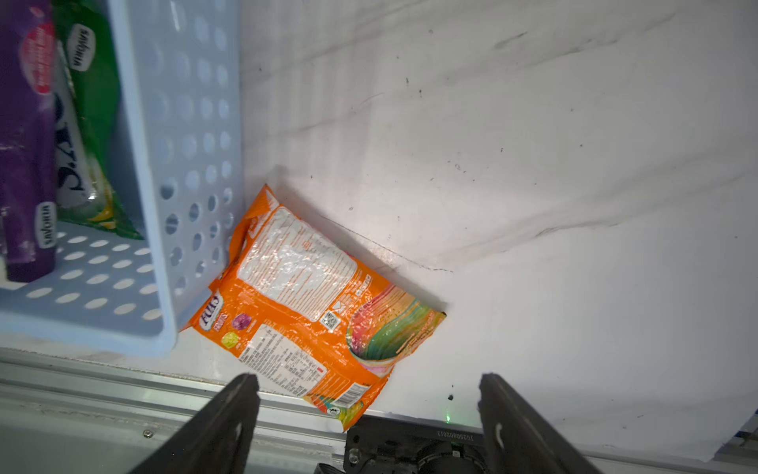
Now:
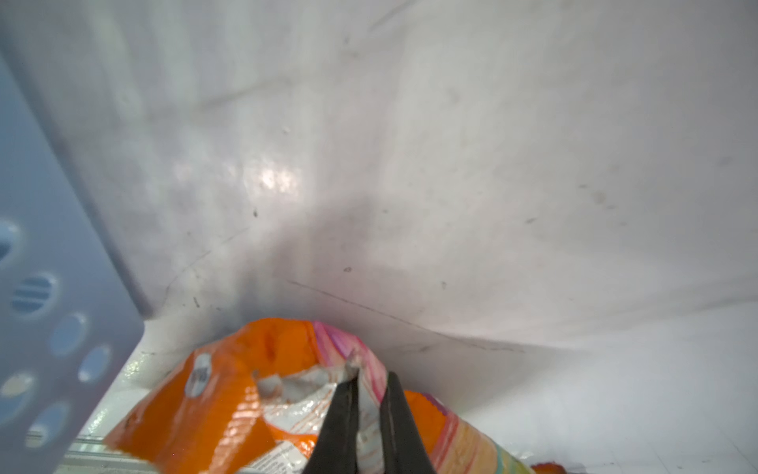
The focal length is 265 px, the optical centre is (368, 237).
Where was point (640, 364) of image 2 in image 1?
[525, 282]
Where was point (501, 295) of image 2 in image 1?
[429, 225]
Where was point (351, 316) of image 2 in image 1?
[352, 242]
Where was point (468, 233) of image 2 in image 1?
[405, 185]
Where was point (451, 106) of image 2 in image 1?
[389, 128]
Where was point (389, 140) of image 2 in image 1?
[368, 141]
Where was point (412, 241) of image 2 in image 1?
[381, 190]
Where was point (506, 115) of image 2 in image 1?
[410, 131]
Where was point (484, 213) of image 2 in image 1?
[410, 174]
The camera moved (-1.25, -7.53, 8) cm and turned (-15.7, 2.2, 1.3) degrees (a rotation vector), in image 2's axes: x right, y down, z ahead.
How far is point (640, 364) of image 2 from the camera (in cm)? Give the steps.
Same point in image 1: (525, 282)
Lens distortion: small, but non-square pixels can throw off triangulation
Depth by eye ≈ 11.3 cm
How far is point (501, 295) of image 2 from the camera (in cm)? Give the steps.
Same point in image 1: (429, 225)
Lens distortion: small
Corrected for the turn = (429, 225) rotated by (15.7, -2.2, -1.3) degrees = (420, 148)
Shift in y = 148 - 295 = -147 px
Pixels from centre = 148 - 237 = -89 px
Depth = (focal length × move down - pixels from centre × move ahead) / shift = (265 × (-7.53) - (-89) × 8) / (-147) = (-1995.45 - (-712)) / (-147) = -1283.45 / (-147) = 8.7 cm
